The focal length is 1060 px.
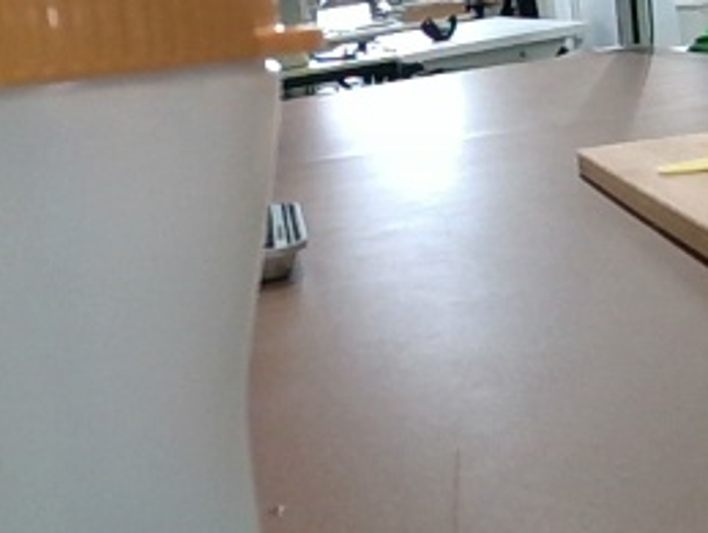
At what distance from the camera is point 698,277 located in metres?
0.497

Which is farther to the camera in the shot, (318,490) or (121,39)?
(318,490)

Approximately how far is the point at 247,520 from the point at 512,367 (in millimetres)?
307

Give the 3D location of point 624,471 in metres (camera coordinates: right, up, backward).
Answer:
(0.076, -0.059, -0.317)

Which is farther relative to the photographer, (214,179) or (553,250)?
(553,250)

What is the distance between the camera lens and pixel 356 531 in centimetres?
29.9

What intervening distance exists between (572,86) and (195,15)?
1.304 meters

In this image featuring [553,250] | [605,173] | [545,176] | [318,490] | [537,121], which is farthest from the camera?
[537,121]

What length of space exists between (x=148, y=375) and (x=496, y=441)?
261 mm

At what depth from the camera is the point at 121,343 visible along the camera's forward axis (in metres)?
0.096

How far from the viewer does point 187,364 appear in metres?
0.101

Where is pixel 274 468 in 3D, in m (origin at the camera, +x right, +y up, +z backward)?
(-0.026, -0.065, -0.344)

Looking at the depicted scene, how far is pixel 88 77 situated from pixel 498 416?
0.293m

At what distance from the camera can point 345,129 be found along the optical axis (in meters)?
1.245

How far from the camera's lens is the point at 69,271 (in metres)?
0.094

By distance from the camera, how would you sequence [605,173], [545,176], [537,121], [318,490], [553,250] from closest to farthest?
[318,490] → [553,250] → [605,173] → [545,176] → [537,121]

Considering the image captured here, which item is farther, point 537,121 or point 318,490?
point 537,121

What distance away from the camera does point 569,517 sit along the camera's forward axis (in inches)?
11.60

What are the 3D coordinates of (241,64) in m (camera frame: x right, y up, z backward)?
(-0.011, 0.019, -0.101)

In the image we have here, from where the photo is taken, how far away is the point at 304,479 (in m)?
0.335

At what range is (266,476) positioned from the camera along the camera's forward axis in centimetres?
34.0

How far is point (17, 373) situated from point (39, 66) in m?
0.028
